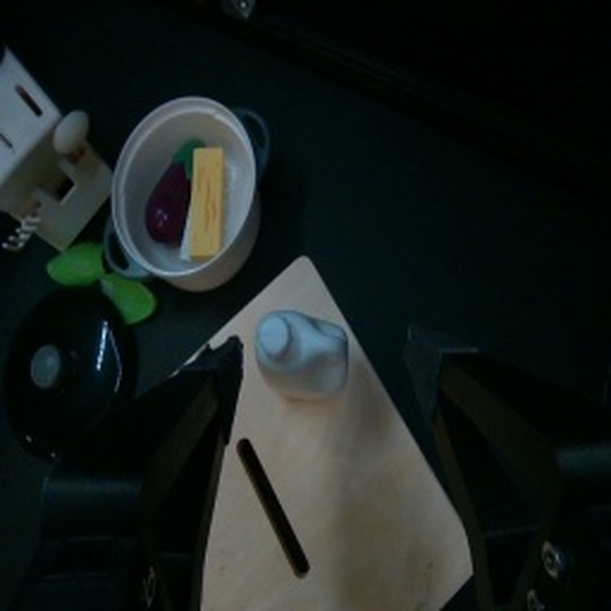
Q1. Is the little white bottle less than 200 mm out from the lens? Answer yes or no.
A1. Yes

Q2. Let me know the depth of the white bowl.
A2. 309 mm

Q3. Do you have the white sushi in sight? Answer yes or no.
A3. No

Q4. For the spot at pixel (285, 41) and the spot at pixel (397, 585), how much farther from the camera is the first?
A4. 196 mm

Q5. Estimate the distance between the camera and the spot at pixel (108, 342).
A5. 323 mm

